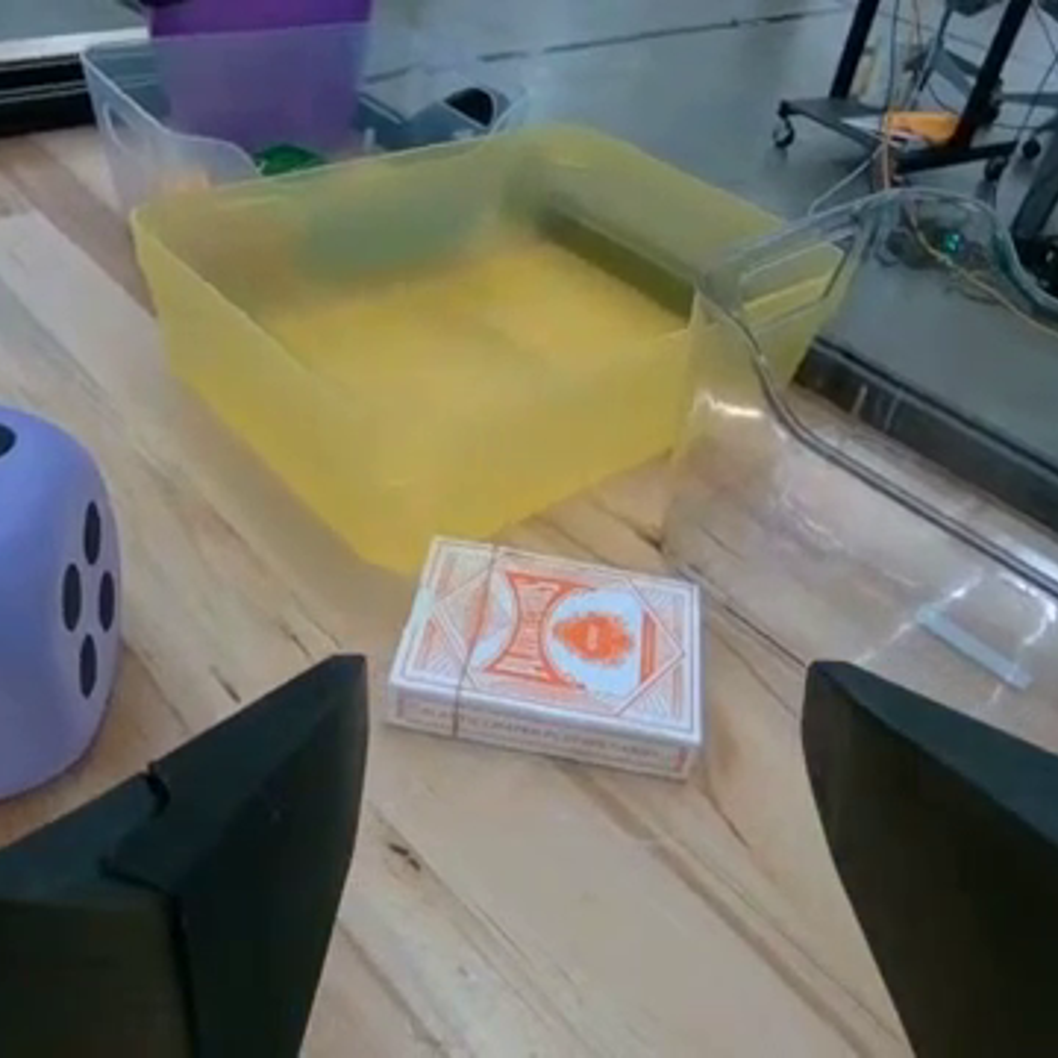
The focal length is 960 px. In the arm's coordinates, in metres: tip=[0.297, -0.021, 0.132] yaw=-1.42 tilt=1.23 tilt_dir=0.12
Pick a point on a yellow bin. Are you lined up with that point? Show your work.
Yellow bin: at (424, 298)
Going straight down, the gripper lands: below the image
Offset right in the image ≈ -0.038 m
Offset up in the image ≈ 0.372 m
Image right, in the arm's axes = (cos(yaw), sin(yaw)) = (cos(-1.42), sin(-1.42)) = (0.150, -0.989)
Image up, in the arm's axes = (-sin(yaw), cos(yaw)) = (0.989, 0.150)
Move = offset right × image right + offset up × image up = -0.038 × (0.150, -0.989) + 0.372 × (0.989, 0.150) = (0.362, 0.093) m
New position = tip + move = (0.297, -0.021) + (0.362, 0.093) = (0.659, 0.072) m
Length of the move = √(0.362² + 0.093²) = 0.374 m
Lined up (within 0.02 m)? 0.374 ≥ 0.02, so no
